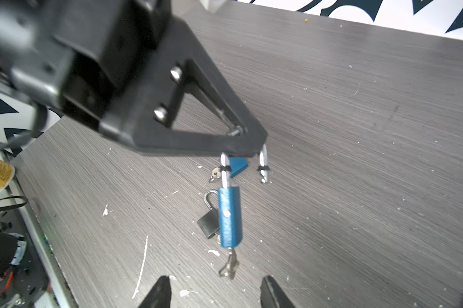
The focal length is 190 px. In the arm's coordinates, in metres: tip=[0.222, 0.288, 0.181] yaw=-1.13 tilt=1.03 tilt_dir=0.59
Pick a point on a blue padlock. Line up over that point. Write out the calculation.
Blue padlock: at (229, 216)
Going straight down, the gripper lands at: (248, 294)
Error right in the image ~ 0.009 m, after correcting for the viewing angle (in raw pixels, the point is left of the landing spot)
Error up in the image ~ 0.035 m
Image right, in the arm's axes = (cos(yaw), sin(yaw)) = (cos(-1.13), sin(-1.13)) = (0.427, -0.904)
Image up, in the arm's axes = (-sin(yaw), cos(yaw)) = (0.904, 0.427)
Move = error right * image right + error up * image up = 0.009 * (0.427, -0.904) + 0.035 * (0.904, 0.427) = (0.035, 0.007) m
New position = tip + move = (0.222, 0.288) + (0.035, 0.007) = (0.257, 0.295) m
Length of the move = sqrt(0.035**2 + 0.007**2) = 0.036 m
Lined up already (within 0.02 m)? 0.036 >= 0.02, so no
